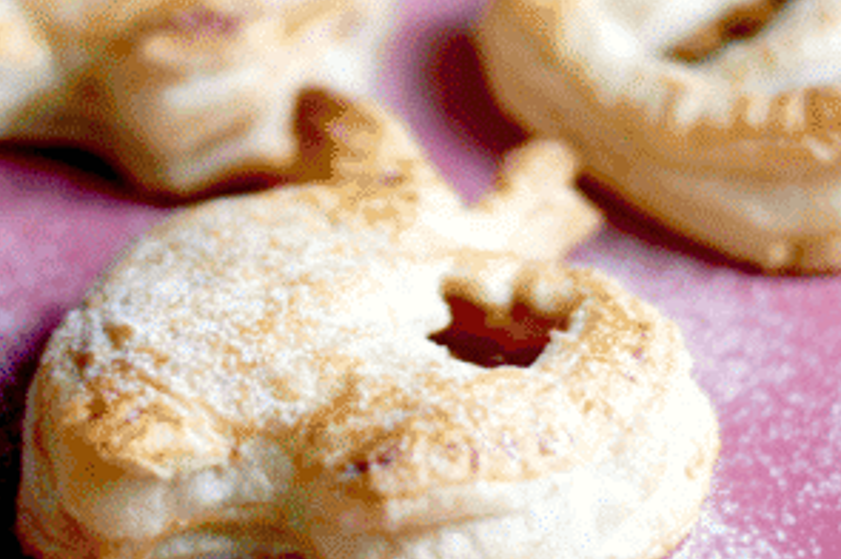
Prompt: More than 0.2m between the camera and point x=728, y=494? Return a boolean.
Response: true

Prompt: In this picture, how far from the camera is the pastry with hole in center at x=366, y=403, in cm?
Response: 34.4

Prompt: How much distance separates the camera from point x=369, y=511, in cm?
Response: 33.4

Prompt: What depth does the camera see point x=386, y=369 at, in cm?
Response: 35.1

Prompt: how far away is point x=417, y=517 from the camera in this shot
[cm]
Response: 33.4

